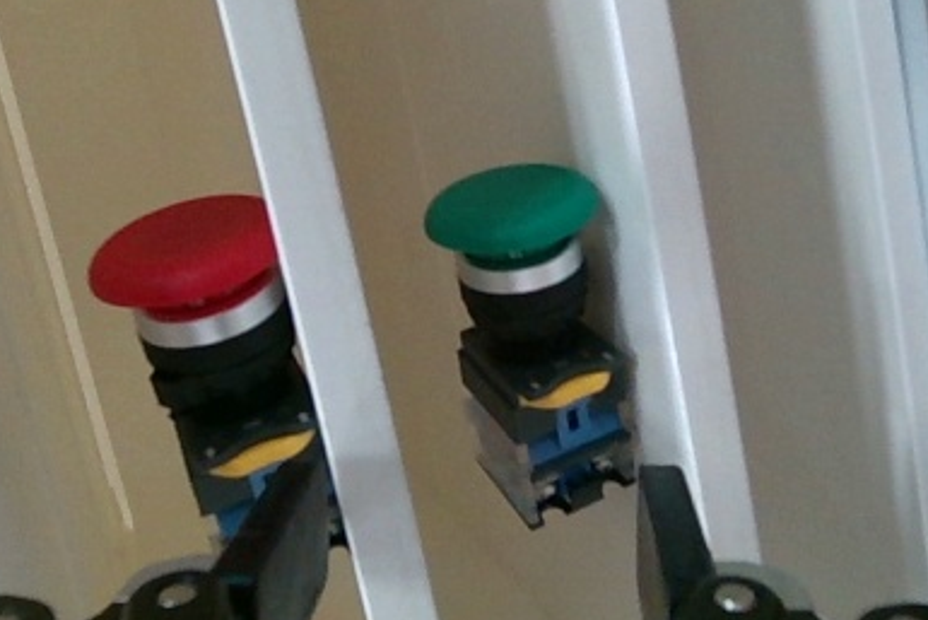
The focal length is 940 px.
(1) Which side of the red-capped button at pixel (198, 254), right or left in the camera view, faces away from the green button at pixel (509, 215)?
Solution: left
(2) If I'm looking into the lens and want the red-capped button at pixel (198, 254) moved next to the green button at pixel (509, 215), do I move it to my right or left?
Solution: left
